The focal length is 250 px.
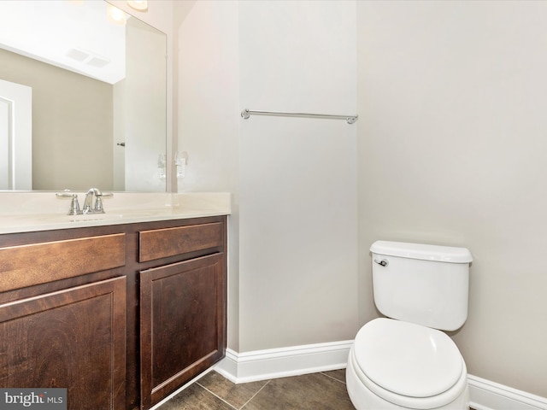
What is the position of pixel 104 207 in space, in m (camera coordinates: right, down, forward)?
(-0.97, 0.02, 1.45)

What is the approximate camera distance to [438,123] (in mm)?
1290

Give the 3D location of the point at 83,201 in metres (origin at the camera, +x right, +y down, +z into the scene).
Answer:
(-1.03, -0.02, 1.37)

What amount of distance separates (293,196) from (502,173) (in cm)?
97

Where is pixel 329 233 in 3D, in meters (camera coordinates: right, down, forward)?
(0.33, 0.17, 1.48)

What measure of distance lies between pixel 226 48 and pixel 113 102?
0.75m

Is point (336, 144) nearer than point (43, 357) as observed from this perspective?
No

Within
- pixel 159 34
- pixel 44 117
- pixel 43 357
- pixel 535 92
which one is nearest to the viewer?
pixel 43 357

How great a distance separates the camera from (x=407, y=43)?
1.38 metres

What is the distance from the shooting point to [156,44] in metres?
1.74

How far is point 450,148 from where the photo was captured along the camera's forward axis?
1261 millimetres

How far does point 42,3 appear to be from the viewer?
1289 millimetres

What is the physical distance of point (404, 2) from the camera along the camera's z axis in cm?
138

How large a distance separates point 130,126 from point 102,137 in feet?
0.62

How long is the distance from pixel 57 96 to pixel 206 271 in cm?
119

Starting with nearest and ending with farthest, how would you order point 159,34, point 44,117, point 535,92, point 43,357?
point 43,357 < point 535,92 < point 44,117 < point 159,34

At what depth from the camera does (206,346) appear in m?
1.30

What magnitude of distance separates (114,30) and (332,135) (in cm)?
146

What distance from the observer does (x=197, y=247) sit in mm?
1260

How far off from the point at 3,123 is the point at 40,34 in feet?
1.64

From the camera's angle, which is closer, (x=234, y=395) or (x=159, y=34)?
(x=234, y=395)

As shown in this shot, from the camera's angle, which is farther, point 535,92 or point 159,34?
point 159,34

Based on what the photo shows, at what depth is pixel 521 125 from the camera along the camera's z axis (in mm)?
1099
